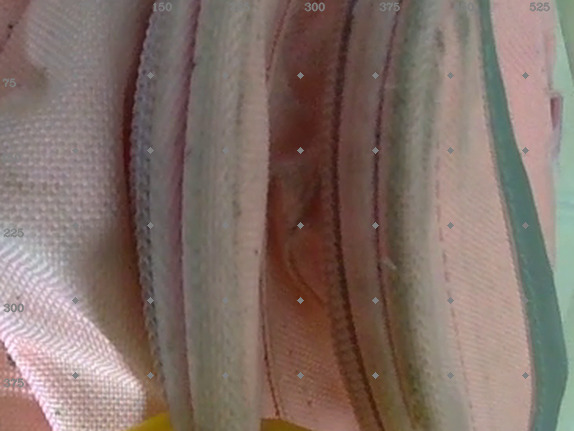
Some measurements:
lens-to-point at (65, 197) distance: 79 mm
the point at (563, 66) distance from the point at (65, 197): 628 mm
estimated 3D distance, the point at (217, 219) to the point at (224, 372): 18 mm
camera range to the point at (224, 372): 72 mm
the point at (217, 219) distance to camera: 72 mm
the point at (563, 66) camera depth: 617 mm
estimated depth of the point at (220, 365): 72 mm
